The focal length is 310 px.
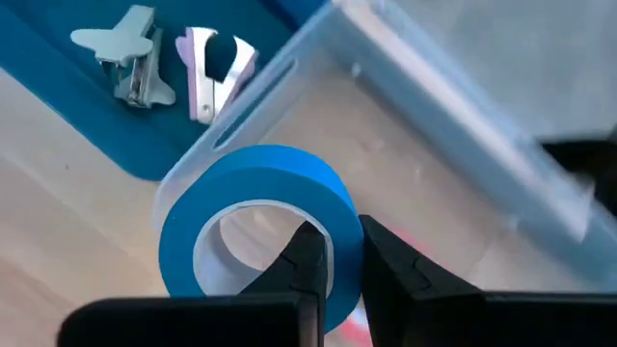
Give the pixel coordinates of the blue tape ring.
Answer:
[343, 236]

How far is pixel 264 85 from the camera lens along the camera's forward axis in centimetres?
13.1

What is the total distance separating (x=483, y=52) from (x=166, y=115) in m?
0.219

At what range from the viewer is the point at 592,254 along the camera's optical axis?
20.3 cm

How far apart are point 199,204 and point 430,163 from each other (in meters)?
0.171

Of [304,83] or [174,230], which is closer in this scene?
[174,230]

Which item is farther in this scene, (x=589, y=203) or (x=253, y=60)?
(x=589, y=203)

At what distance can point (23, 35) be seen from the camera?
18.3 cm

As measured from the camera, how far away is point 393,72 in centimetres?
19.0

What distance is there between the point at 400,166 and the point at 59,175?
0.214 meters

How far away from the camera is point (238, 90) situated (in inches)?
7.32

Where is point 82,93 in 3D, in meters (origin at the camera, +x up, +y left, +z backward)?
(0.049, 0.141, -0.188)

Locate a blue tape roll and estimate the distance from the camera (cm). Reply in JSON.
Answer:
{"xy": [253, 224], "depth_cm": 20.0}

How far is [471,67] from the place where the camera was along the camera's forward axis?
0.715 ft

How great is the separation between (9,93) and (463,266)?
30.9 centimetres

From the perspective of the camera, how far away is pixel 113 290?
0.190 m

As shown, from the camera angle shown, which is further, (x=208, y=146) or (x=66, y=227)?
(x=66, y=227)

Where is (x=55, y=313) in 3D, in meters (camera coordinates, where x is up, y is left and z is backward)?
(-0.084, 0.156, -0.186)

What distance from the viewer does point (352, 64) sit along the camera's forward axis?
7.81 inches
